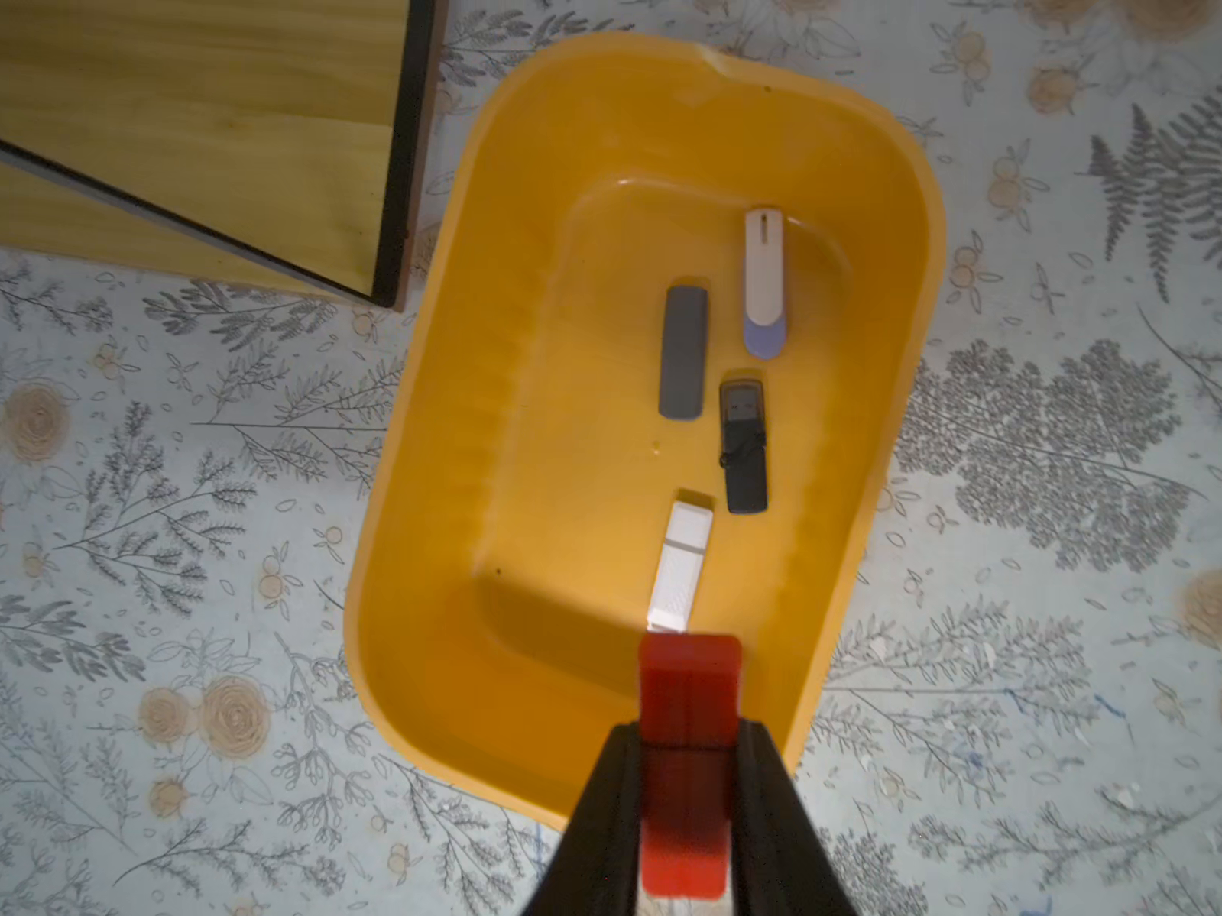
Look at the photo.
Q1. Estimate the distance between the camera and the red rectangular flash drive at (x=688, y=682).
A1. 8.3 centimetres

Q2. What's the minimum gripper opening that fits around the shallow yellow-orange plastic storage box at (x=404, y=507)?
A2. 16.7 centimetres

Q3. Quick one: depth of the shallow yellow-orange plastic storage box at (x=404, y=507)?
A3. 19.5 centimetres

